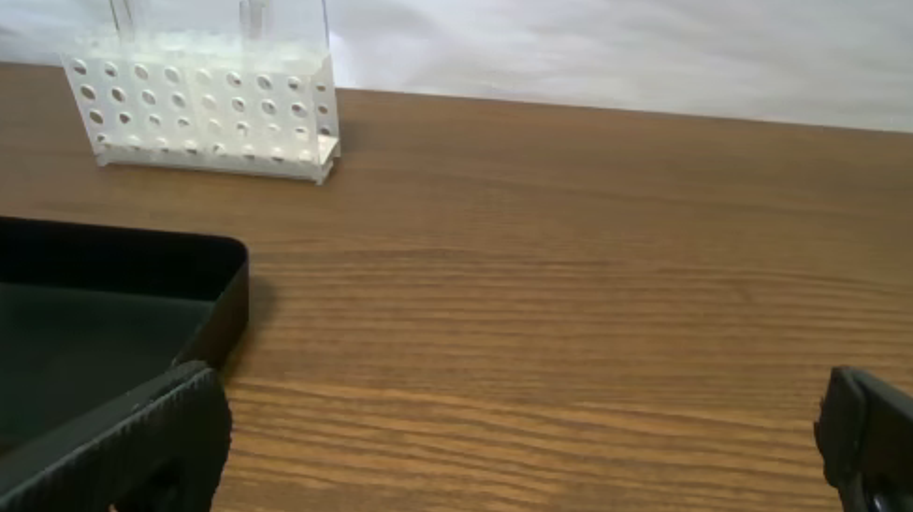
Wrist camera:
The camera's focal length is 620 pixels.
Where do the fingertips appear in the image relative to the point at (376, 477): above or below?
above

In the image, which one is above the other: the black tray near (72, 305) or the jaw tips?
the black tray near (72, 305)

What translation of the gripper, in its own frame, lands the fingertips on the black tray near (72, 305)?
left by 25.5 cm, then down by 13.2 cm, then forward by 19.8 cm

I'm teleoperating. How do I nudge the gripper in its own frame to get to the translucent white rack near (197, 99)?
left by 24.0 cm, then down by 6.1 cm, then forward by 34.9 cm

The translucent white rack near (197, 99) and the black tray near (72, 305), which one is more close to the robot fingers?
the black tray

